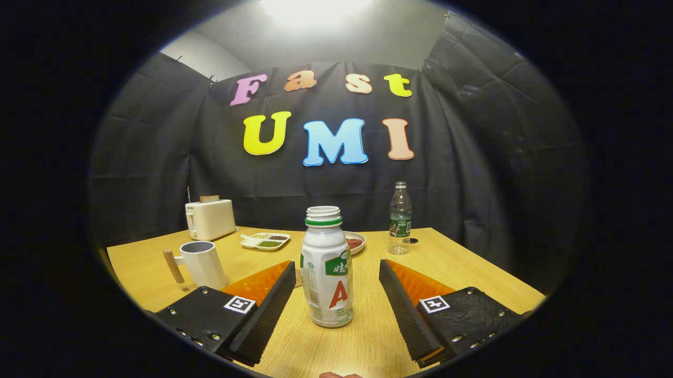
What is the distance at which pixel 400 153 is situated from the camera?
2.678 feet

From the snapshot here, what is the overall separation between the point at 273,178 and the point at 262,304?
0.825 metres

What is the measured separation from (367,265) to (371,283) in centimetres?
8.5

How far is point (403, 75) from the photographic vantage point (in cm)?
80.1

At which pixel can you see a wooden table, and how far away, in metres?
[463,262], 0.316 metres

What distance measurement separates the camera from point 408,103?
81.0 cm

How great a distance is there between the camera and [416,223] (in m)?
0.831

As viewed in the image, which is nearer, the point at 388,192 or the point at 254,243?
the point at 254,243

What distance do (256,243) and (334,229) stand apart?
16.65 inches

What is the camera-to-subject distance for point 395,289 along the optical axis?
9.8 centimetres

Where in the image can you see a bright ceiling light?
[316,7]

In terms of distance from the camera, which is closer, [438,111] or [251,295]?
[251,295]

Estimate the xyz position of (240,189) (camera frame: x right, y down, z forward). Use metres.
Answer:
(-0.531, -0.038, 0.829)

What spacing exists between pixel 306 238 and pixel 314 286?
65mm

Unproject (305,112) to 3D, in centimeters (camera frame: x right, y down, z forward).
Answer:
(-17.6, -51.2, 81.2)

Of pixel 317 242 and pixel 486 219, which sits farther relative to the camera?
pixel 486 219

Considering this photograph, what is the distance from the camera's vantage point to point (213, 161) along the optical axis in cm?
82.1

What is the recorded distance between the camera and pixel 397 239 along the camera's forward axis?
437mm

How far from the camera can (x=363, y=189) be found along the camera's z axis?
0.826 metres
